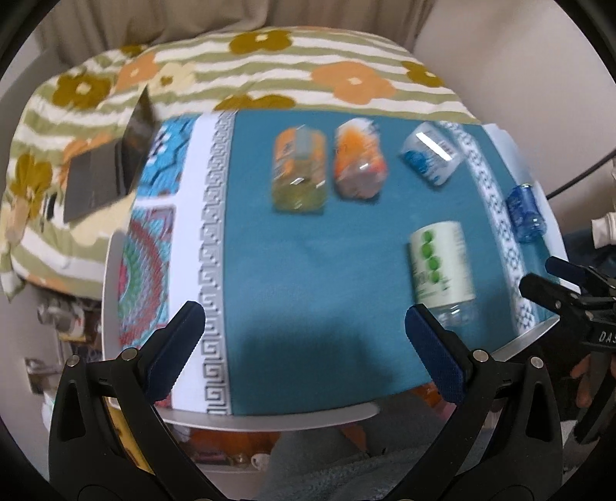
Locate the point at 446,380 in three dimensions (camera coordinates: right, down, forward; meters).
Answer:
(0.053, 0.055, 0.066)

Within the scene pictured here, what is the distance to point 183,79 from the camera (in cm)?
64.3

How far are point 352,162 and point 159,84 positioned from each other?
86.6cm

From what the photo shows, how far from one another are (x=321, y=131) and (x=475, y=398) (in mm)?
347

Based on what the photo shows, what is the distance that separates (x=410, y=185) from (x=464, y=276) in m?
0.156

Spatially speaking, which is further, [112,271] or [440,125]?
[440,125]

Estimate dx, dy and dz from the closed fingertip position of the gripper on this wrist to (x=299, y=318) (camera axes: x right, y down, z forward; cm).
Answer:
(-0.8, 4.7, 9.8)

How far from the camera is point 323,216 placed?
273 mm

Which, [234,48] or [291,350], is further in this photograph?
[234,48]

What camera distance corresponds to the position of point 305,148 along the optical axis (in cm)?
23.4

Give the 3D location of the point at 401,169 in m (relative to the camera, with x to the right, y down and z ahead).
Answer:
(0.135, -0.097, 0.313)

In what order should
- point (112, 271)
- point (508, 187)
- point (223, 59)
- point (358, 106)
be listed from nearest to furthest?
point (112, 271), point (508, 187), point (358, 106), point (223, 59)

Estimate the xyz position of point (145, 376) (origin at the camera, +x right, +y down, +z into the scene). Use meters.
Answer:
(-0.054, 0.046, 0.055)

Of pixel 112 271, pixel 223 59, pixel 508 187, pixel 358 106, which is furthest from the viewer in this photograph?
pixel 223 59

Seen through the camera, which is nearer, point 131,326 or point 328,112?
point 131,326

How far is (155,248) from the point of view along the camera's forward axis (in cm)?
23.7

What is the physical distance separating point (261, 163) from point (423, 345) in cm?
27.3

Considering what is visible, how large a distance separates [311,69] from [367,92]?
8.49 inches

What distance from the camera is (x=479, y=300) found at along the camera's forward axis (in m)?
0.251

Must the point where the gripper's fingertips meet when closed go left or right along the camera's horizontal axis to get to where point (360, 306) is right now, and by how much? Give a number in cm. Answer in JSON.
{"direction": "right", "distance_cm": 5.6}

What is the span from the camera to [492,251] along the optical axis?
28.1cm

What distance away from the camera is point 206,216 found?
258 millimetres

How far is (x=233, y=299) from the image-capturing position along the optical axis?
8.99 inches

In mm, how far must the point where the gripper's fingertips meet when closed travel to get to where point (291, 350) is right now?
115

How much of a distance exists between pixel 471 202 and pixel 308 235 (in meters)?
0.269

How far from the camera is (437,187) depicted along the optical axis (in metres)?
0.310

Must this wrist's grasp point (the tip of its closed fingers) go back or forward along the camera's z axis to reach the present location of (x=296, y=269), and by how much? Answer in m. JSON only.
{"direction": "forward", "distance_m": 0.116}
